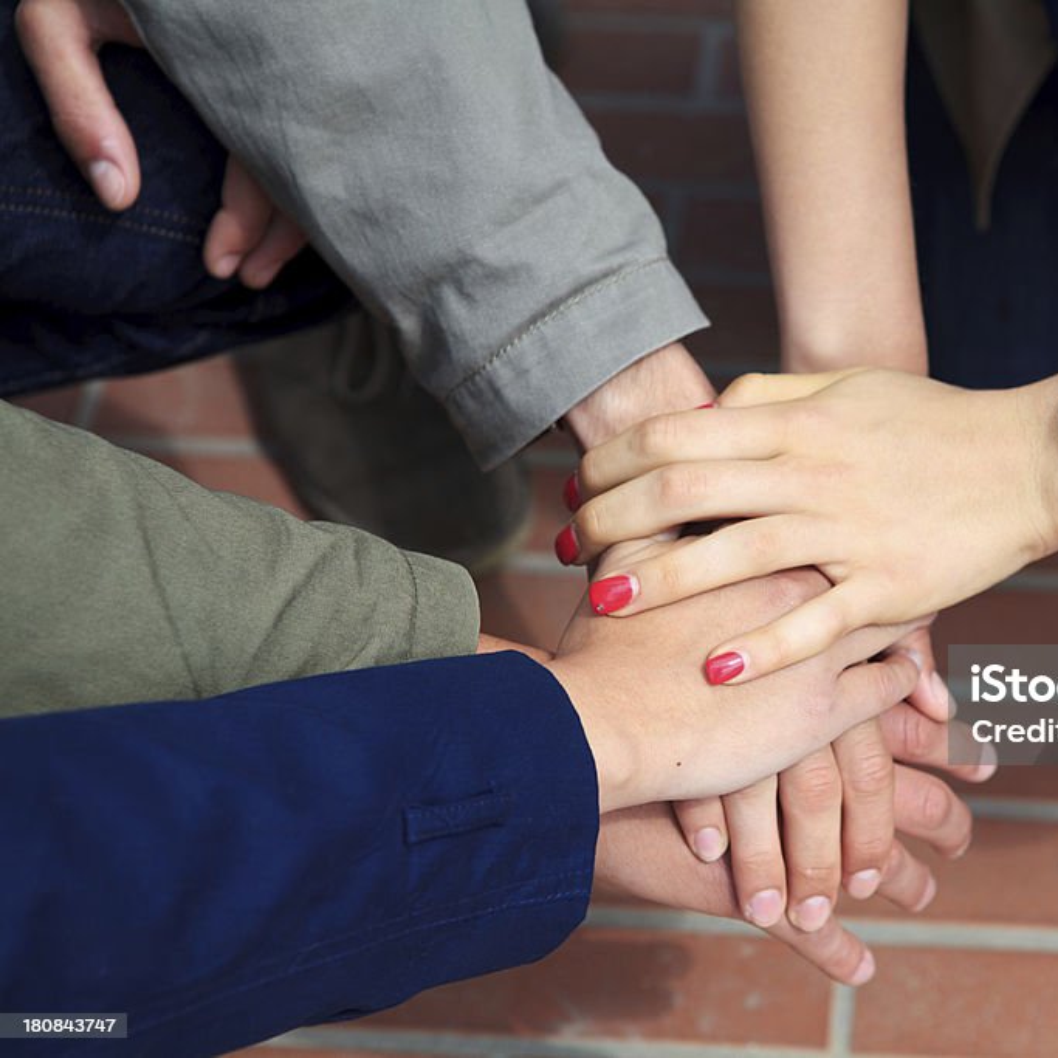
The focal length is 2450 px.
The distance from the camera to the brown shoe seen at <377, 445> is 41.2 in.
